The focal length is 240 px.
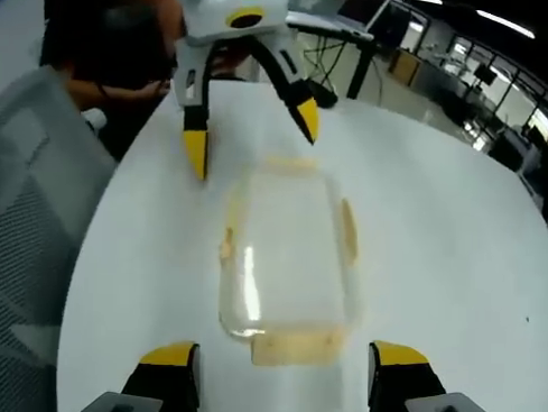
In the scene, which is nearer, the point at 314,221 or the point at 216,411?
the point at 216,411

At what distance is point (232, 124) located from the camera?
0.318m

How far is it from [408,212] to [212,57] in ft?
0.897

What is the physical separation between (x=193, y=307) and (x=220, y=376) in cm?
5.5

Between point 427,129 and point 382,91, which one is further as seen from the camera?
point 382,91

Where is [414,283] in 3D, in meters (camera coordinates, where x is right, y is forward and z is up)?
(0.140, 0.198, -0.074)

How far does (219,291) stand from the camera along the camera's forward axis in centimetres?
16.9

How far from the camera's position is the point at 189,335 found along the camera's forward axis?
0.470 feet

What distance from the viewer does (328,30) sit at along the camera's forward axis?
0.400 metres

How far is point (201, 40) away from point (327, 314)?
0.241 metres

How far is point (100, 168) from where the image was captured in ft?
0.727

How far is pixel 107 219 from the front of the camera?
19.1 centimetres

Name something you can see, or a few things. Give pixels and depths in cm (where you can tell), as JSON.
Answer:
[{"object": "yellow latch", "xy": [300, 346], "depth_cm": 14.9}, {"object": "clear plastic food container", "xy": [289, 259]}]

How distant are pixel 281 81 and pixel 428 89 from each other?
4.810 meters

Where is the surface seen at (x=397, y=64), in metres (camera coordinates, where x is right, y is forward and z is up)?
(2.319, 3.555, 2.822)

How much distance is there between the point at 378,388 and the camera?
6.2cm

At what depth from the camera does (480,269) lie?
0.224 metres

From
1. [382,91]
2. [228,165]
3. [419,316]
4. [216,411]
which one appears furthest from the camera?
[382,91]
